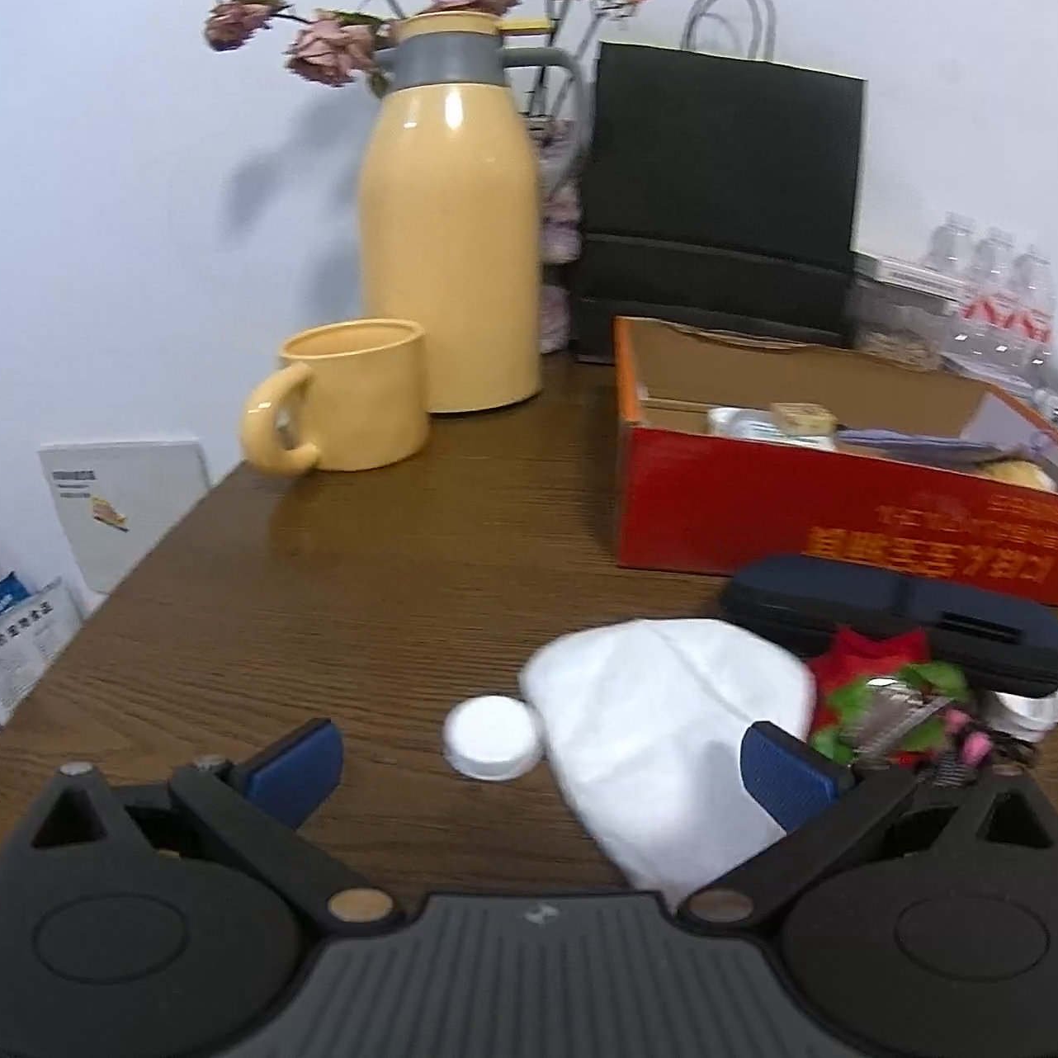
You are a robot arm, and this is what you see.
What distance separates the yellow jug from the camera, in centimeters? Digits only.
38.0

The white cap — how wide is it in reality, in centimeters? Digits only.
3.3

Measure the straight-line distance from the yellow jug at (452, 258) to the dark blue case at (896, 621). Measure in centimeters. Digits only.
35.8

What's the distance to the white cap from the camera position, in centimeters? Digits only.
19.5

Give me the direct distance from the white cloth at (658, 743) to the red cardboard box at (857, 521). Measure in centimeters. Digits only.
15.3

